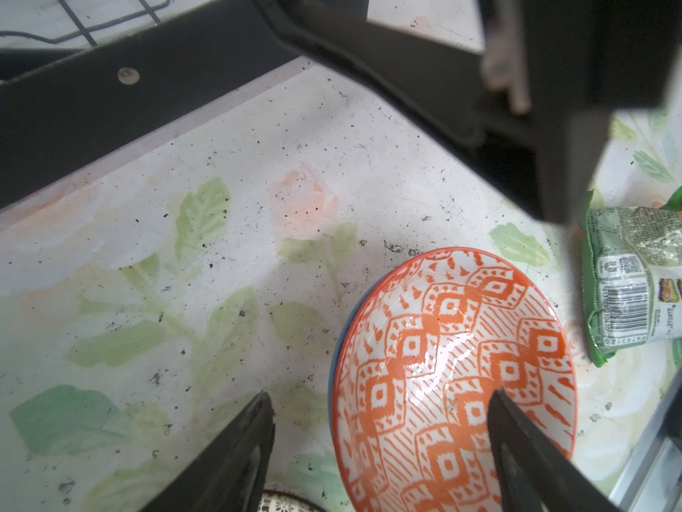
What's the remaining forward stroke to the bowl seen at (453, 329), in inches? 3 in
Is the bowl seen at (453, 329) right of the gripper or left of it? right
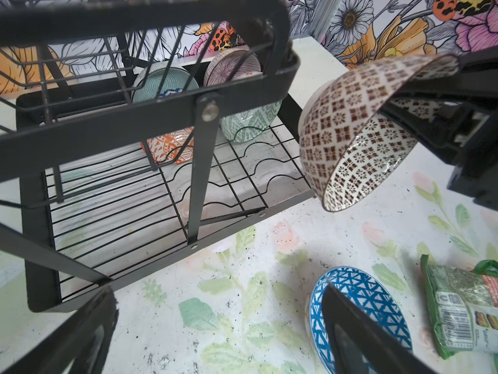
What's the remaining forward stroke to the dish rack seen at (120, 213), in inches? 8 in
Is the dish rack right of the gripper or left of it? left
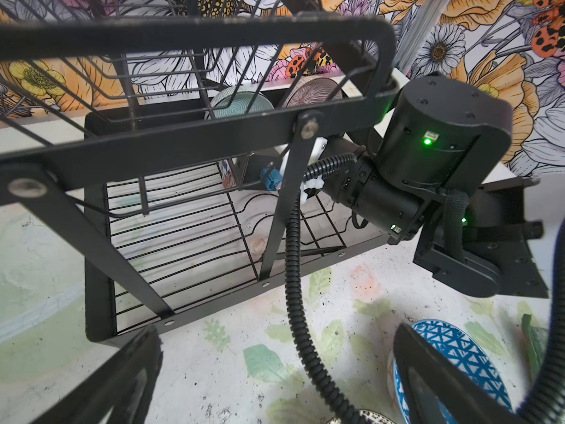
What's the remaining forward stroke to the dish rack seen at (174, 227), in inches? 9 in
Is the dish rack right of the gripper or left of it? left
